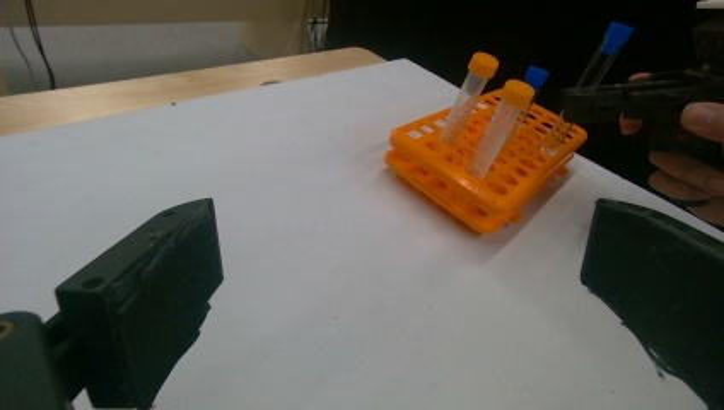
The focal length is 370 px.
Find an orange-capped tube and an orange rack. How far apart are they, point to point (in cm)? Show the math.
Orange-capped tube: at (484, 64), depth ≈ 28.3 cm
Orange rack: at (484, 200), depth ≈ 29.4 cm
Gap in the image plane ≈ 10.5 cm
Depth gap = 29.4 - 28.3 = 1.1 cm
Total distance = √(gap in the image plane² + depth gap²) = √(10.5² + 1.1²) = 10.6 cm
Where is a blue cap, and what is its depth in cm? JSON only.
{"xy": [618, 31], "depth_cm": 27.6}
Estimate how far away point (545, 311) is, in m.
0.28
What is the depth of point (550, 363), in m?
0.25
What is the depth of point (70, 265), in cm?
22.3
